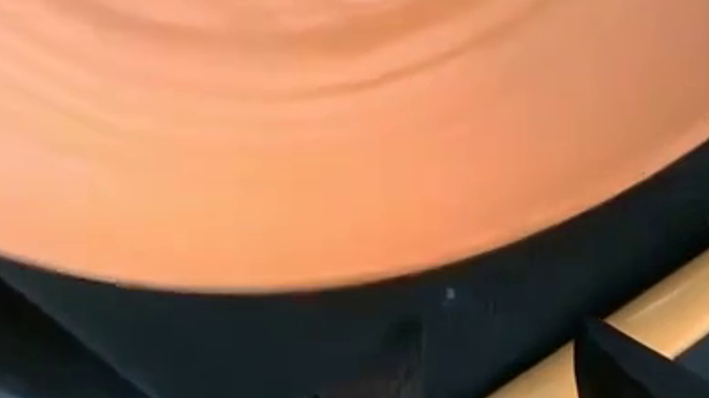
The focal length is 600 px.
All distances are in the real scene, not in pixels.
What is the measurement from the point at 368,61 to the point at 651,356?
7.6cm

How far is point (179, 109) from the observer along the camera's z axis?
0.131 metres

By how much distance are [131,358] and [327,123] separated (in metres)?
0.082

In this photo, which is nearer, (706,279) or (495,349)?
(706,279)

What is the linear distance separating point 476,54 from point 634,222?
49mm

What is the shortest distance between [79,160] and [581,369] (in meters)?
0.106

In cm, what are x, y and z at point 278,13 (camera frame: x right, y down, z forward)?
(-1.4, -3.6, 12.4)

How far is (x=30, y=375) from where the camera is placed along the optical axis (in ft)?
0.526

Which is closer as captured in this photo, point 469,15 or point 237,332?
point 469,15

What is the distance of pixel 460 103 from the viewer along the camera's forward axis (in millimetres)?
115

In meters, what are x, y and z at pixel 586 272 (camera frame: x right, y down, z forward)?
(0.051, 0.016, 0.125)

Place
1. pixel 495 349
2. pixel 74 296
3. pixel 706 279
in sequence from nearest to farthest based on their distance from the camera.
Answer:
pixel 706 279 < pixel 495 349 < pixel 74 296

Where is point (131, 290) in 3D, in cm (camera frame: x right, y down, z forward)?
(-5.2, 2.2, 15.2)

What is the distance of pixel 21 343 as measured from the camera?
0.161 meters

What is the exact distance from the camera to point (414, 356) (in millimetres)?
88

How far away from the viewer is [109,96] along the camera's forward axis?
13.3 cm

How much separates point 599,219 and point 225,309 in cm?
9.0

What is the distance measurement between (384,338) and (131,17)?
86 millimetres

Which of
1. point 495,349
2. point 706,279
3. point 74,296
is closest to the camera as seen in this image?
point 706,279

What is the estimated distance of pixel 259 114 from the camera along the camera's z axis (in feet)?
0.417

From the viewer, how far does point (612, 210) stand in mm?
120

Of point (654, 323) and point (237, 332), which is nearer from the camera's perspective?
point (654, 323)

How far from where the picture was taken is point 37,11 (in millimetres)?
134
